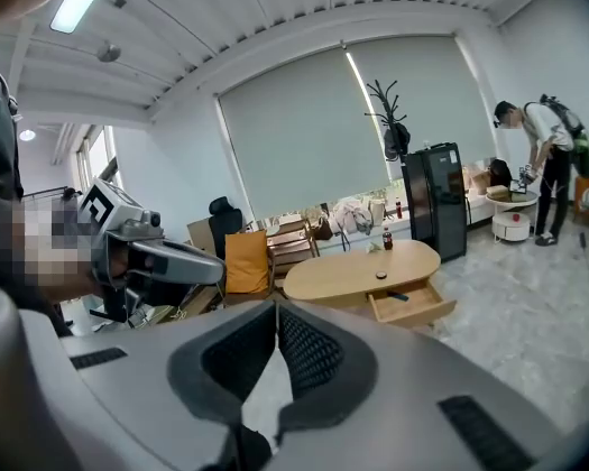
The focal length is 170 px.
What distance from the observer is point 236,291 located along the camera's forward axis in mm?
1284

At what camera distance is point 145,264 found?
5.28 inches

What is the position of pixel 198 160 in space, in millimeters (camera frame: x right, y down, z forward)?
(-1231, -947, 1835)

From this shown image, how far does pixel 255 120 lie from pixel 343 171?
1.240 metres

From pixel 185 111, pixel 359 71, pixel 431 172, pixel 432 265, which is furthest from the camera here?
pixel 185 111

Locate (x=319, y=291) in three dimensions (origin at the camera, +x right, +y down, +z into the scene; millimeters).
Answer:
(142, 317, 951)

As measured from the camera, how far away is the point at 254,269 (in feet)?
4.325

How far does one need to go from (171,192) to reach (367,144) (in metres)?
2.689

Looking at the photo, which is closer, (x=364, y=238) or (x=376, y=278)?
(x=376, y=278)

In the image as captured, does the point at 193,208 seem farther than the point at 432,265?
Yes

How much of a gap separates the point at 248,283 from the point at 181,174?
71.61 inches

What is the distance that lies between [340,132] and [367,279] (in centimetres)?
158.1

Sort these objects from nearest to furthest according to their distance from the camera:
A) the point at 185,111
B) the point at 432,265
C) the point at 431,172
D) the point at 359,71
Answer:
the point at 432,265 < the point at 431,172 < the point at 359,71 < the point at 185,111

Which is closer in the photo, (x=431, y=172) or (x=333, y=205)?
(x=431, y=172)

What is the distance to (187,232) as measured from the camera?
2.203 m

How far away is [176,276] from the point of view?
0.463ft

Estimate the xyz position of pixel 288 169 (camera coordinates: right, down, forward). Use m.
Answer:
(-0.060, -0.776, 1.907)

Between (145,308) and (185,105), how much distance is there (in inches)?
105.39

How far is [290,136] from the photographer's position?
5.806 ft

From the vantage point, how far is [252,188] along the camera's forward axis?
2.064 metres

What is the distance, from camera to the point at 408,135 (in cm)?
112.9

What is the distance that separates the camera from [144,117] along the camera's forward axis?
1552 millimetres

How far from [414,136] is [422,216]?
3.129 feet
